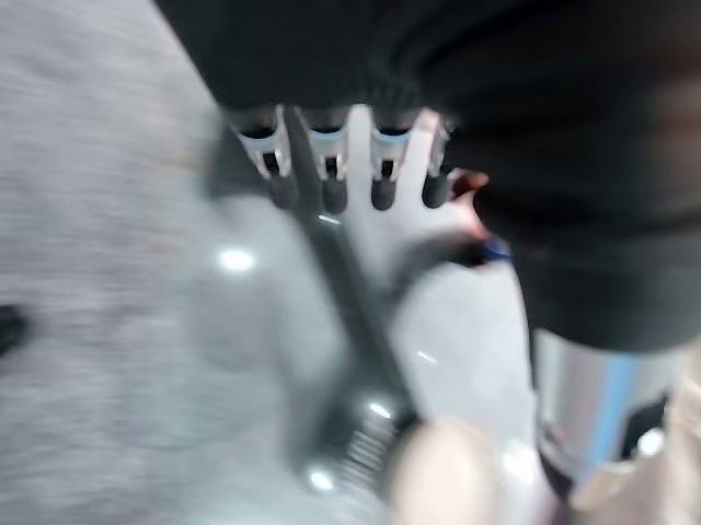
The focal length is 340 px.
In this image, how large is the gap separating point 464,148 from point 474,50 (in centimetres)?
1.6

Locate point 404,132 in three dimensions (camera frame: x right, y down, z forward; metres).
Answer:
(0.016, -0.052, 0.118)

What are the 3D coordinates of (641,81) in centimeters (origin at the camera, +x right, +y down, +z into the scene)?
(3.1, -2.2, 3.6)

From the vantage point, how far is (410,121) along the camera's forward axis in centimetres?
10.3

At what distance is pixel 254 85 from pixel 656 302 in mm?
77

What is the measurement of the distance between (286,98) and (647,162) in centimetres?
6.6

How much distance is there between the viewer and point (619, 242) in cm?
4.2

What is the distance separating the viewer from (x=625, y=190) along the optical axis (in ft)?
0.132

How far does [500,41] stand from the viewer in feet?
0.145

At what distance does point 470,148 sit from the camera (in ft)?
0.196

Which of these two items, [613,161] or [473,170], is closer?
[613,161]

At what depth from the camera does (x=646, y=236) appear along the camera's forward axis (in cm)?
4.1

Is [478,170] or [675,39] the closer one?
[675,39]

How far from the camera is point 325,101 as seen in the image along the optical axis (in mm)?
77

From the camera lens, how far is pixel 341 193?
174 millimetres

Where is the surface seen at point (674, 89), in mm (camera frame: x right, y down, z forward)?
(34, -21, 36)

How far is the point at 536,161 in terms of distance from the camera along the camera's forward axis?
4.7 centimetres

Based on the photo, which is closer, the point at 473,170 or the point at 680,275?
the point at 680,275
